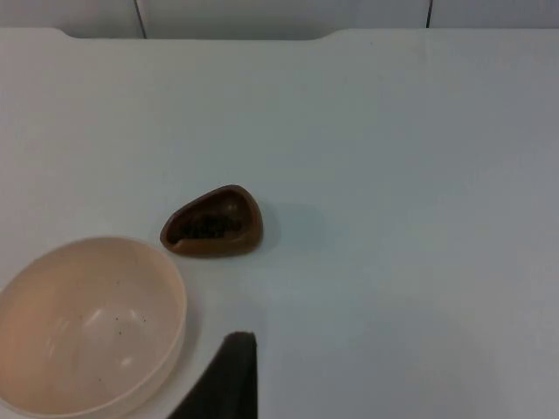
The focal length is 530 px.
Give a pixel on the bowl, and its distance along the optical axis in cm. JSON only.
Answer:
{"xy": [87, 324], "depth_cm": 44.8}

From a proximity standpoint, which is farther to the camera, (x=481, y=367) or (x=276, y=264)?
(x=276, y=264)

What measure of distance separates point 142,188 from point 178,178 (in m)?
0.038

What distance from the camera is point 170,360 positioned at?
1.295ft

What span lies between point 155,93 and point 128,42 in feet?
0.452

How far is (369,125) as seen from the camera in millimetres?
598

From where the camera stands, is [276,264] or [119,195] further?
[119,195]

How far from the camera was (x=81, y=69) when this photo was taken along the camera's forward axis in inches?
28.04

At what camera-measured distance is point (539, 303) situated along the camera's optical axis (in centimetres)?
43.6

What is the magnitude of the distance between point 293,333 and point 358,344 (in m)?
0.053

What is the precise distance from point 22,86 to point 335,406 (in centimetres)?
57.4

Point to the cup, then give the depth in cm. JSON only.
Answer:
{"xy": [212, 223], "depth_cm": 50.8}

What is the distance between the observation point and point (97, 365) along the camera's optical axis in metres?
0.421

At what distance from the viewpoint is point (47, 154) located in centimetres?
60.3

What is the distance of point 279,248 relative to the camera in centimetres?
49.2

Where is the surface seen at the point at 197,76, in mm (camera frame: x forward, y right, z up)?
(684, -103, 190)

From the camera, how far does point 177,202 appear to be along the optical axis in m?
0.540

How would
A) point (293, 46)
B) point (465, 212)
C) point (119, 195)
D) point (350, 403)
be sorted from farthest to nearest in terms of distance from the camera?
1. point (293, 46)
2. point (119, 195)
3. point (465, 212)
4. point (350, 403)

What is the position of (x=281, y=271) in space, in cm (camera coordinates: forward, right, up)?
(47.5, 0.3, -4.2)
